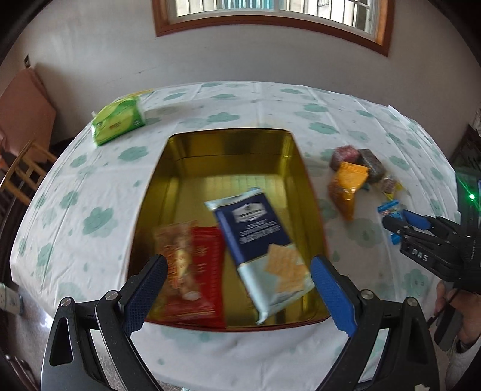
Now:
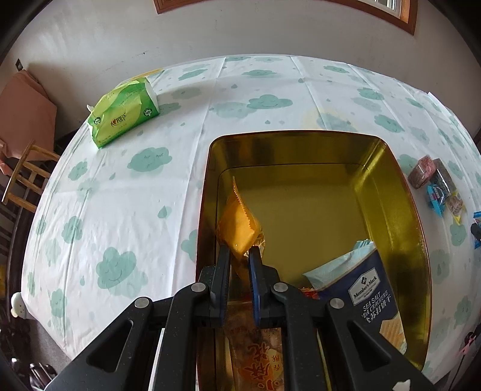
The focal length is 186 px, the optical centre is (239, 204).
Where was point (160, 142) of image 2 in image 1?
[142, 143]
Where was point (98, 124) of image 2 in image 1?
[99, 127]
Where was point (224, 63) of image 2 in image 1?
[200, 89]
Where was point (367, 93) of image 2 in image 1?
[311, 107]
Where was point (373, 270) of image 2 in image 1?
[259, 204]
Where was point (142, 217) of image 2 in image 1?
[122, 187]
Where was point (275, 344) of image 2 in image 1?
[183, 245]
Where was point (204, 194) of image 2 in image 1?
[159, 161]
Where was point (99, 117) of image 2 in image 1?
[101, 122]
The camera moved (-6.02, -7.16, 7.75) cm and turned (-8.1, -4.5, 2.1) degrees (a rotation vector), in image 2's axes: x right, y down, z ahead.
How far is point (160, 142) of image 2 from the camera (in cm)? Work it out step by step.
Match in image 1: (142, 143)
Lens distortion: too large to triangulate
Estimated depth ≈ 23.5 cm
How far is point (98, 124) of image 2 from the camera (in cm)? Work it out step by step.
Match in image 1: (99, 127)
Lens distortion: too large to triangulate
Estimated depth ≈ 23.0 cm
